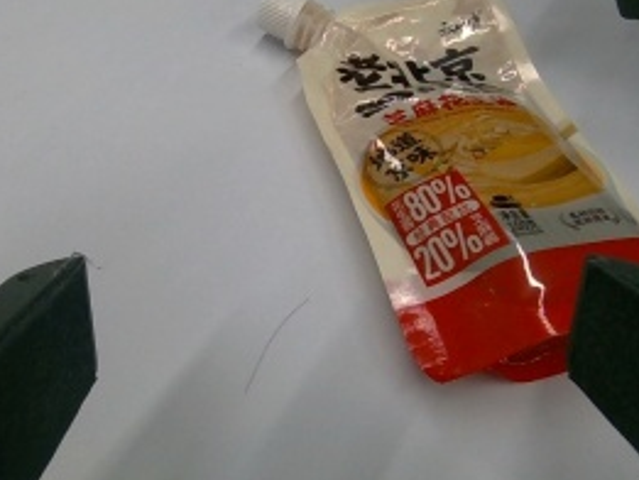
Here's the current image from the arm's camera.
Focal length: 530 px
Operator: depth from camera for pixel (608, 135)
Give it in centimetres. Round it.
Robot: 20 centimetres
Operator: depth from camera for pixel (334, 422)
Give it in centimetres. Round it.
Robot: 13 centimetres
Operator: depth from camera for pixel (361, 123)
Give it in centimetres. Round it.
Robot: 18 centimetres
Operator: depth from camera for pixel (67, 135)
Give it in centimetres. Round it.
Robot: 17 centimetres
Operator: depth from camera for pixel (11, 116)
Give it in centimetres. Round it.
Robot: 18 centimetres
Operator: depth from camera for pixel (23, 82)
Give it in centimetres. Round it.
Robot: 19 centimetres
